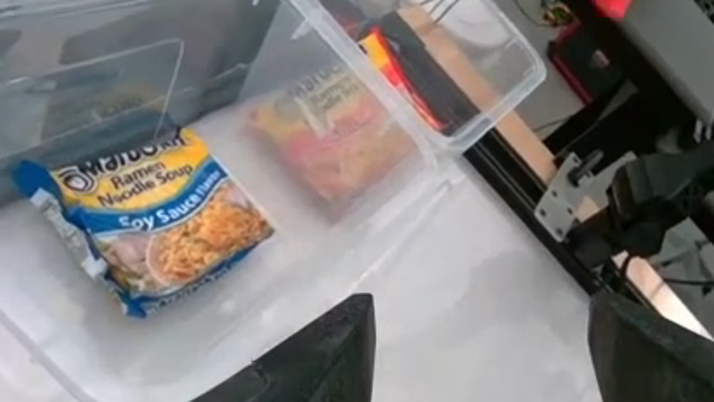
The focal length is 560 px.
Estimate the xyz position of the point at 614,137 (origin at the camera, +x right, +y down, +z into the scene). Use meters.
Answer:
(0.429, -0.107, 0.893)

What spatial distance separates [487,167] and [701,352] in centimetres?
60.0

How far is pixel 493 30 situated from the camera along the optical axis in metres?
0.578

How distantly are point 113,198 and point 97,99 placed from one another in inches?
2.36

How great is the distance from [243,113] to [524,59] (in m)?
0.283

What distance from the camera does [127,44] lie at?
1.116 ft

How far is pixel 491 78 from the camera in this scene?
59.4cm

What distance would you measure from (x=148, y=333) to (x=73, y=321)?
0.042 meters

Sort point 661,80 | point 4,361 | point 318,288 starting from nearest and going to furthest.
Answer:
point 4,361
point 318,288
point 661,80

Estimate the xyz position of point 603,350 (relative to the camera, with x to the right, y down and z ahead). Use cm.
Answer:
(4.2, 2.6, 9.0)

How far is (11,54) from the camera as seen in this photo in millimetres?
286

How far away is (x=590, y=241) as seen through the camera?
2.083 feet

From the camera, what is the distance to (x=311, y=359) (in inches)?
2.99

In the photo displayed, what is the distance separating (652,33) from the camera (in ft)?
2.864

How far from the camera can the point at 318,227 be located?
48.6 cm

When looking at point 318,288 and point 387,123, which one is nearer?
point 387,123

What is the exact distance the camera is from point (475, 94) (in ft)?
1.992

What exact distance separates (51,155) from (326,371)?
1.184 ft

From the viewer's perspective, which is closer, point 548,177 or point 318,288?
point 318,288

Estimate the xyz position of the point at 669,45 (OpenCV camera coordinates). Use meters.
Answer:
(0.527, -0.264, 0.894)

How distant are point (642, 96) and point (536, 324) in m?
0.519

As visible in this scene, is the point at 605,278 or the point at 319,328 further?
the point at 605,278

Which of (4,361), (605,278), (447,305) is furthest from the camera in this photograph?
(605,278)
